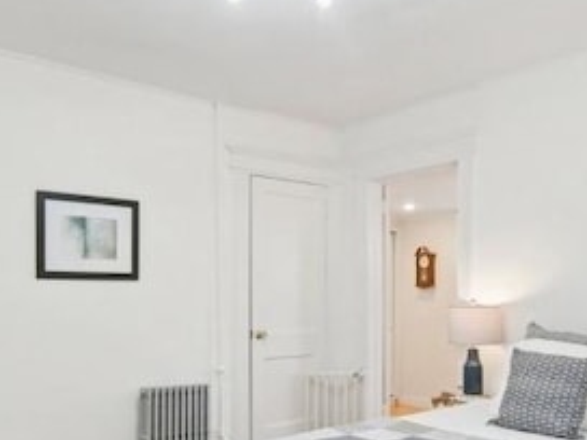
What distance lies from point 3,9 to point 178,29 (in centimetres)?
78

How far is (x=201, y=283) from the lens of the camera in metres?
4.24

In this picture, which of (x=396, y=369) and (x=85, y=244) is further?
(x=396, y=369)

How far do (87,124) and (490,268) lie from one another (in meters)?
2.57

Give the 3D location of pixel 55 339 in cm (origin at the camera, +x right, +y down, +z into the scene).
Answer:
(-136, 71, 365)

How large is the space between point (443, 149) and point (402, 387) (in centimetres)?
360

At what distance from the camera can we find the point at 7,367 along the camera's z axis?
3489 mm

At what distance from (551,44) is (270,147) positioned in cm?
208

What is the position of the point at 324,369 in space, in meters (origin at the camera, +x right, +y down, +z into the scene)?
(0.26, 1.19, 4.79)

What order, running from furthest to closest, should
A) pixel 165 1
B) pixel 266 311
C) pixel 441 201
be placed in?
1. pixel 441 201
2. pixel 266 311
3. pixel 165 1

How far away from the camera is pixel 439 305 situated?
6.67 m

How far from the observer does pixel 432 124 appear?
427cm

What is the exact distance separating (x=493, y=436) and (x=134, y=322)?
240 centimetres

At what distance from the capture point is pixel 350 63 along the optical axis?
12.1ft

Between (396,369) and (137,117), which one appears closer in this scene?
(137,117)

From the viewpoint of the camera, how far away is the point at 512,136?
372 centimetres

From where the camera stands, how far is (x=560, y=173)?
3.45 metres

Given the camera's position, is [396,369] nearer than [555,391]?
No

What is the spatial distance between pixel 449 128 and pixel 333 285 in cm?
156

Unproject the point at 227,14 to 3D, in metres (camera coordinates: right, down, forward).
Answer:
(-0.29, -0.94, 3.11)

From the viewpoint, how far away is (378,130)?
4708 millimetres

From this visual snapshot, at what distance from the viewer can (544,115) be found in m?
3.56

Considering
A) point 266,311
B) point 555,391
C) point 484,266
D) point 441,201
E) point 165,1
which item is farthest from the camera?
point 441,201
